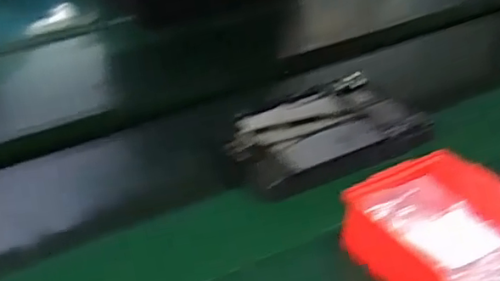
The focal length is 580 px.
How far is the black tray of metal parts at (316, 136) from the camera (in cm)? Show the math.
Edges: (245, 177), (422, 111)
True span: about 22.7 cm
Span in pixels = sqrt((422 - 245)^2 + (177 - 111)^2) = 189 px
Distance = focal length * true span / span in pixels = 580 * 22.7 / 189 = 69.7 cm
